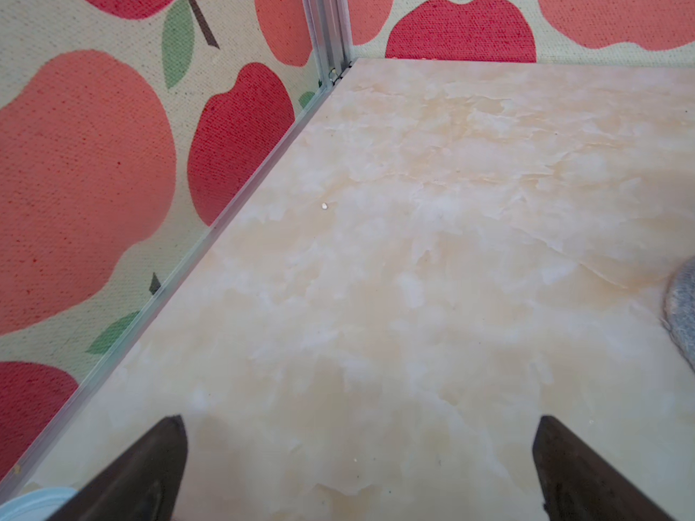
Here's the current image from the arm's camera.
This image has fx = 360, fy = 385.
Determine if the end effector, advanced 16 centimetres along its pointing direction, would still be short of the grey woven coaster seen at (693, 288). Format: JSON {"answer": false}
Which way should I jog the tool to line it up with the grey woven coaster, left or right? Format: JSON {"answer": "right"}
